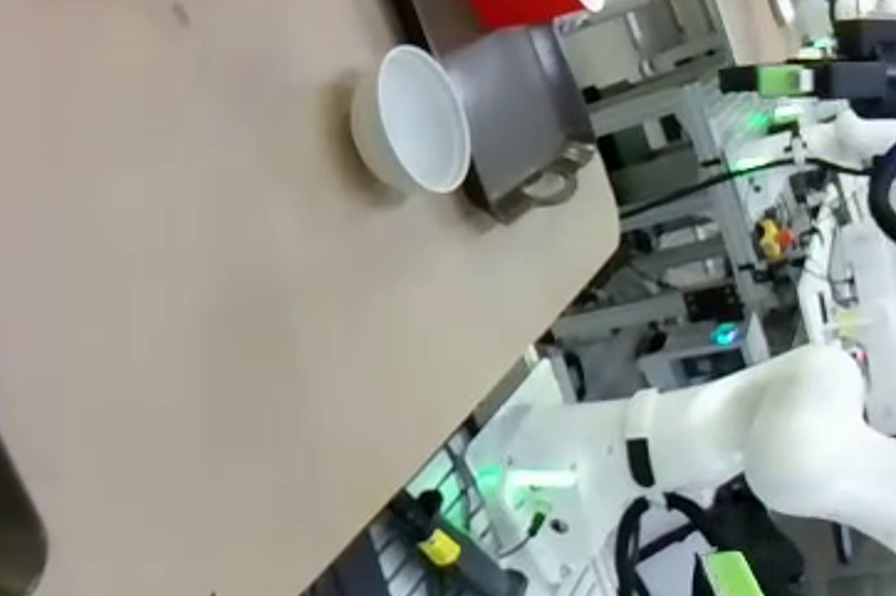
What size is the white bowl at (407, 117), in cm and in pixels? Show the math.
Actual size ~ 11.5 cm
Edge pixels: (410, 48), (410, 191)
Size in pixels = 191 - 48 = 143 px
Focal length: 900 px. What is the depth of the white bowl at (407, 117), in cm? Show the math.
Distance = focal length * actual size / size in pixels = 900 * 11.5 / 143 = 72.4 cm
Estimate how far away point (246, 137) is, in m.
0.639
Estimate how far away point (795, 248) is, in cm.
271.5
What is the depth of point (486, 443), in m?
1.061
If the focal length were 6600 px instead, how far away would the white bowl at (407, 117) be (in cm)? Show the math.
Distance = focal length * actual size / size in pixels = 6600 * 11.5 / 143 = 530.8 cm
